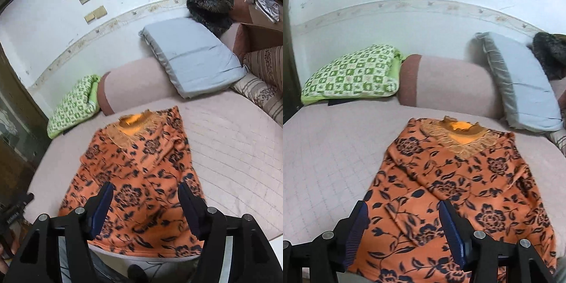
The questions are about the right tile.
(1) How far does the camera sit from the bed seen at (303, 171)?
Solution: 35.9 cm
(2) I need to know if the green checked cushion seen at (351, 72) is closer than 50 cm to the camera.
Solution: No
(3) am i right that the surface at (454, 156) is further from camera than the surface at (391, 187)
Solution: Yes
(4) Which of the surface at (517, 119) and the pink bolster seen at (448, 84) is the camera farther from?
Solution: The pink bolster seen at (448, 84)
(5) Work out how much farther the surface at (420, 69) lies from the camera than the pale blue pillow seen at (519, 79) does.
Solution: 12.3 cm
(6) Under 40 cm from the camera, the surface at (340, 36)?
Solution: No
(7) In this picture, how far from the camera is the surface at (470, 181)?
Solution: 38.3 cm
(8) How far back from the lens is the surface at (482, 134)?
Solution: 54.6 cm
